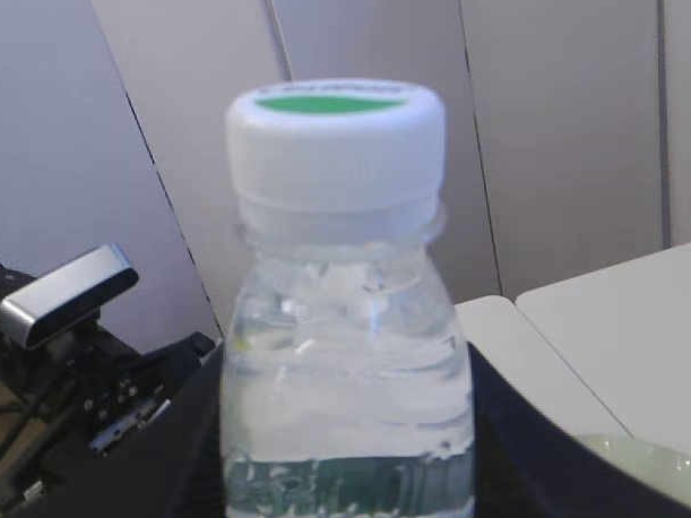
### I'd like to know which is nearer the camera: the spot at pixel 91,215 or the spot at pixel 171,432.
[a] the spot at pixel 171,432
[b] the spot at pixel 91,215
[a]

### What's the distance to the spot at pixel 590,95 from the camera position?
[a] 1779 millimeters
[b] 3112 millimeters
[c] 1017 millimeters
[c]

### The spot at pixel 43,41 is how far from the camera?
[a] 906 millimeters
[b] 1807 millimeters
[a]

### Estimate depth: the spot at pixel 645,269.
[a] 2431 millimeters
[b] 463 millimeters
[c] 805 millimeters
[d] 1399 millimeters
[c]

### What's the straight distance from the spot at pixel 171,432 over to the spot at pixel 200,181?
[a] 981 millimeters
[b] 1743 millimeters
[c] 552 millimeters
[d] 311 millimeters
[a]

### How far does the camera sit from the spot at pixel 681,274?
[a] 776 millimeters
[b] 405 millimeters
[a]

